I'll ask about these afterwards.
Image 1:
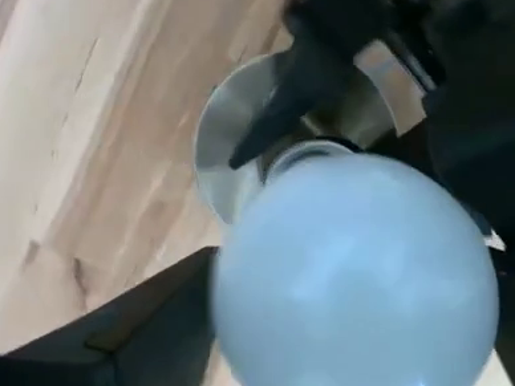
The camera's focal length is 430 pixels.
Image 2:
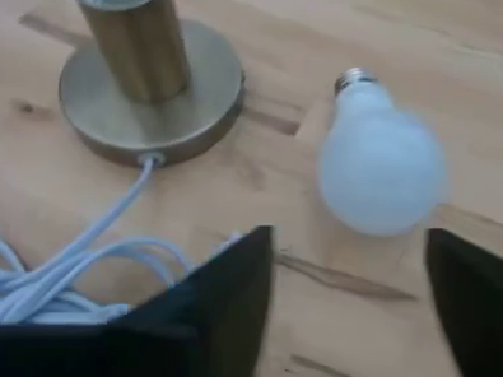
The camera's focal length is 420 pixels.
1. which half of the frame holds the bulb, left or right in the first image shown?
right
